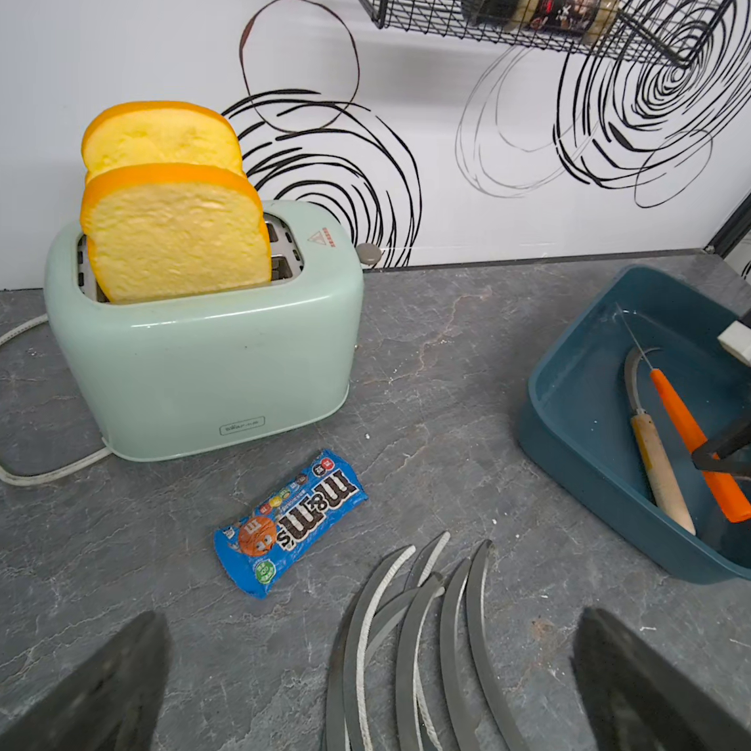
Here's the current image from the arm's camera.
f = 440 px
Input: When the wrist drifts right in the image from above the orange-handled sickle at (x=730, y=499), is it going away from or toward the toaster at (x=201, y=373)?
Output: away from
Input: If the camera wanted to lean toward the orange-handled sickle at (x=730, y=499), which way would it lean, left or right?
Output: right
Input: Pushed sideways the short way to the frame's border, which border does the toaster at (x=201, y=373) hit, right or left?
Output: left
